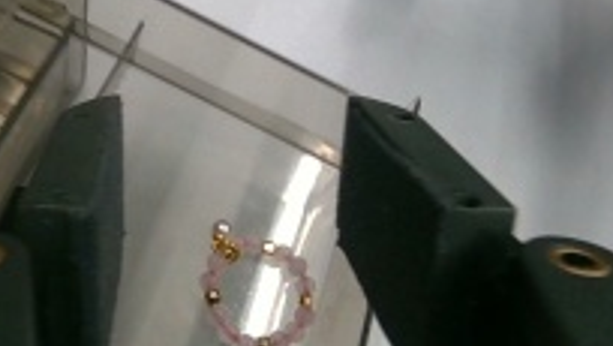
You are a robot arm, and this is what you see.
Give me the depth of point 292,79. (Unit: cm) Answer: 15 cm
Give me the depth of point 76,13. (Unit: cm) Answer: 15 cm
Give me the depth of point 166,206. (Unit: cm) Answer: 19 cm
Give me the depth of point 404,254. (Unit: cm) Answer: 9 cm
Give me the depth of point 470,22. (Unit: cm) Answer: 27 cm
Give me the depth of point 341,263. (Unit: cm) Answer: 20 cm
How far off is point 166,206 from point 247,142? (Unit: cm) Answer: 3 cm
